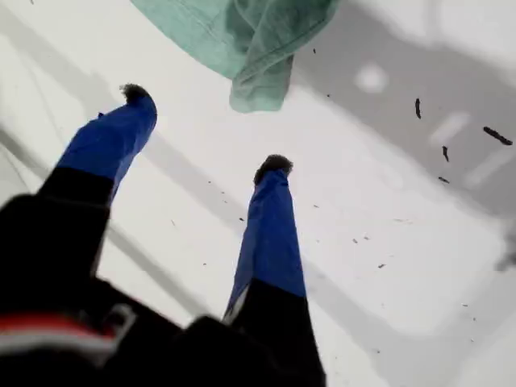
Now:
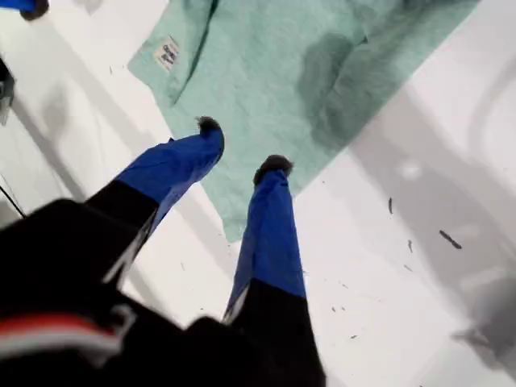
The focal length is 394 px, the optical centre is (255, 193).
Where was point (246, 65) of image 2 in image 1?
out of view
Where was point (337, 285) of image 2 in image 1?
[355, 213]
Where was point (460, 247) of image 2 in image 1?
[509, 144]
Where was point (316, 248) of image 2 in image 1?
[324, 176]
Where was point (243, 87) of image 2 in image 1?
out of view
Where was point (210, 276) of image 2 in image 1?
[207, 228]
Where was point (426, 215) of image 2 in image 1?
[462, 108]
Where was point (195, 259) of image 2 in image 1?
[185, 212]
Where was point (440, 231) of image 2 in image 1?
[484, 128]
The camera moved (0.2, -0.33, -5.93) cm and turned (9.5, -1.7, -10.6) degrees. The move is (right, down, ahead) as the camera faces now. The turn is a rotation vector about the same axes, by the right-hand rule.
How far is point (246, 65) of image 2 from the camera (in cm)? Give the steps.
Same point in image 1: out of view, so can't triangulate
Estimated depth ~ 30.8 cm
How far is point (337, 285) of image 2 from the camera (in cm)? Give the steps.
Same point in image 1: (355, 213)
Lens distortion: small
Corrected for the turn = (355, 213) rotated by (-9.5, 1.7, 10.6) degrees = (359, 300)
Shift in x = 359 - 337 = 22 px
Pixels from centre = 359 - 255 = 104 px
Depth = (focal length * move right - pixels from centre * move ahead) / shift = (394 * 0.2 - 104 * (-5.93)) / 22 = (78.8 - (-616.72)) / 22 = 695.52 / 22 = 31.6 cm
